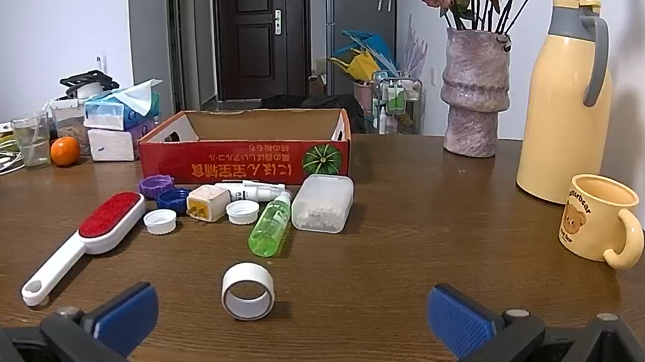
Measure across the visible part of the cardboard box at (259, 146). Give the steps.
Real size ≈ 32.8 cm
Edge pixels: (138, 146), (349, 146)
Size in pixels = 349 - 138 = 211 px
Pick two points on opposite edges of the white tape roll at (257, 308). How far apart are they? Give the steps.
Real size ≈ 5.2 cm
Edge pixels: (247, 262), (247, 320)
Size in pixels = 320 - 262 = 58 px
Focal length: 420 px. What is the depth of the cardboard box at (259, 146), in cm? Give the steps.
Depth = focal length * real size / size in pixels = 420 * 32.8 / 211 = 65.3 cm
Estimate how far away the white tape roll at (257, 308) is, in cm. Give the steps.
Depth = focal length * real size / size in pixels = 420 * 5.2 / 58 = 37.7 cm
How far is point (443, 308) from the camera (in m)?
0.121
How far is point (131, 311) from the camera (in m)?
0.109
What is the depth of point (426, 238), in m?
0.479
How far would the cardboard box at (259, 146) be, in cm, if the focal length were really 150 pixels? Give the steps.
Depth = focal length * real size / size in pixels = 150 * 32.8 / 211 = 23.3 cm
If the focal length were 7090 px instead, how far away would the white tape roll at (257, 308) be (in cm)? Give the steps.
Depth = focal length * real size / size in pixels = 7090 * 5.2 / 58 = 635.7 cm
